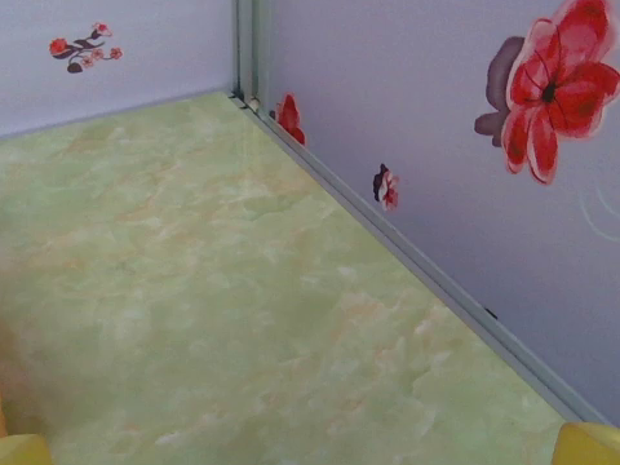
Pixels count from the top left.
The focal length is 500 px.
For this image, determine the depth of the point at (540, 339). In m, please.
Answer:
0.383 metres
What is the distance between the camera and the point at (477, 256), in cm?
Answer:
41.6 centimetres
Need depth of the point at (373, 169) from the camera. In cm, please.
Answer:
50.0 centimetres
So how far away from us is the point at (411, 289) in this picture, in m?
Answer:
0.371 metres
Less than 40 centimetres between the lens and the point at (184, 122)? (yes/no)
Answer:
no
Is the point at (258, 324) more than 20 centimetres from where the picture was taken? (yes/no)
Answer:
yes
